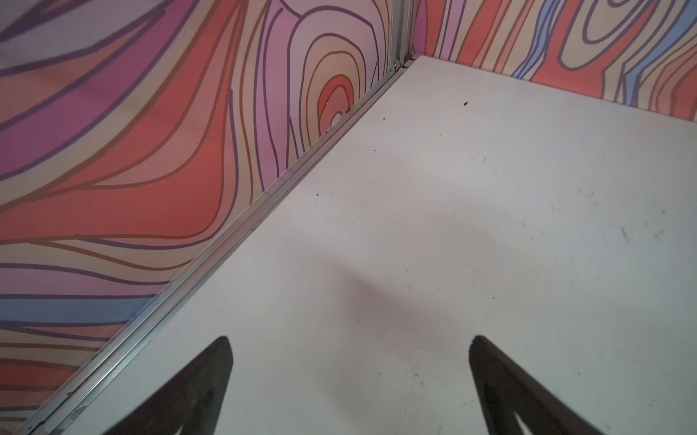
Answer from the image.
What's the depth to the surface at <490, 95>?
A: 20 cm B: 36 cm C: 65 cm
B
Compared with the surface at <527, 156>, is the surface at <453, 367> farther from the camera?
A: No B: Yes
A
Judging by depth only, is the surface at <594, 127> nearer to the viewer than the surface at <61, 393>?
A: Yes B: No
B
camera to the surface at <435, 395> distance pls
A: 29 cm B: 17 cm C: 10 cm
B
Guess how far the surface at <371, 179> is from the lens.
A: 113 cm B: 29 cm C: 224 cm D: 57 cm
B
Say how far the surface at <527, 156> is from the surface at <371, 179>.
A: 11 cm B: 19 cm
B
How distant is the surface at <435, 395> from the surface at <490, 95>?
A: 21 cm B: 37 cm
B
